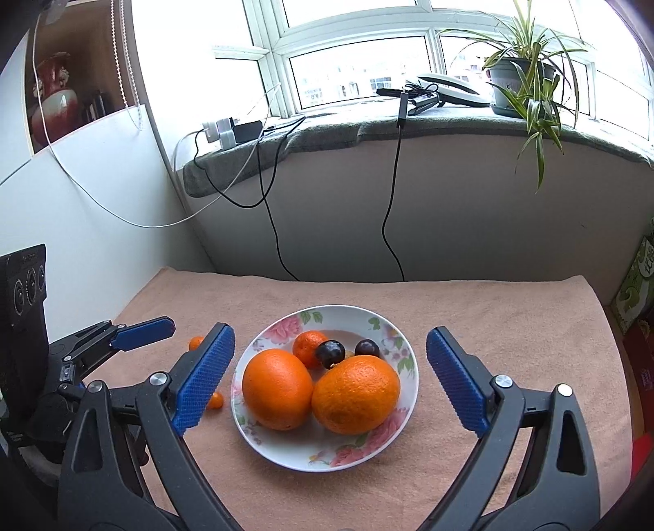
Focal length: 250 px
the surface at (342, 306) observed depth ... 27.5 centimeters
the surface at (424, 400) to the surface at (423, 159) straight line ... 33.2 centimeters
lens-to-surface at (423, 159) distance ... 35.1 centimeters
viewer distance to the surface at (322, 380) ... 17.8 centimeters
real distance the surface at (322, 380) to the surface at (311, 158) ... 34.5 centimeters
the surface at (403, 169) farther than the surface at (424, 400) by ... 17.5 centimeters
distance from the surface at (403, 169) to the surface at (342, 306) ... 24.0 centimeters
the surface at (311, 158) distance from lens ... 40.0 centimeters
